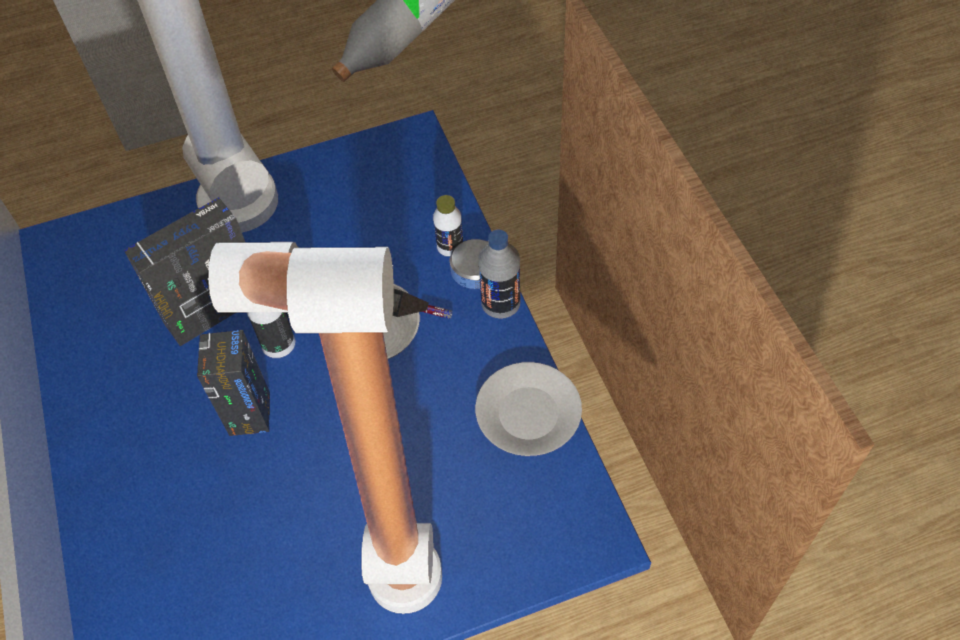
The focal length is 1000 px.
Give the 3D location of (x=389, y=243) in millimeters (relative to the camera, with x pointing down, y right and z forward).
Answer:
(-133, -157, 1736)

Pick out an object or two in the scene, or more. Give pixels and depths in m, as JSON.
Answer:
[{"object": "box", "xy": [185, 268], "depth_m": 1.519}, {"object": "plate", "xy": [528, 409], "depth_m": 1.539}]

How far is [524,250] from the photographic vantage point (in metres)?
2.647

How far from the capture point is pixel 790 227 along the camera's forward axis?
8.707ft

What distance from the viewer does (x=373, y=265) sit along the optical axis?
0.892 meters

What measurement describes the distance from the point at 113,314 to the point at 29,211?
4.338ft

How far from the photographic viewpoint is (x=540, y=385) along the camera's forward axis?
1.559 meters

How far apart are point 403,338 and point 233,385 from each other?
305 millimetres

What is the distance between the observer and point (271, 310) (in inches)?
43.93

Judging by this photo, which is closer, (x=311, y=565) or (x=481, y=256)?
(x=311, y=565)

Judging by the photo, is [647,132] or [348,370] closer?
[348,370]

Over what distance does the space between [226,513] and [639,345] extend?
94.1 cm

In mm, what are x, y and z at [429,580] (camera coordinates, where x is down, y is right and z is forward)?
(340, -66, 1307)

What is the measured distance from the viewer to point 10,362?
1.494 meters

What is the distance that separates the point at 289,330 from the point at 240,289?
50.4 centimetres

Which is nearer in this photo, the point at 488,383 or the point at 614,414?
the point at 488,383

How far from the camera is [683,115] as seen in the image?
9.505 feet

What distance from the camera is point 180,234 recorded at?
150.2cm
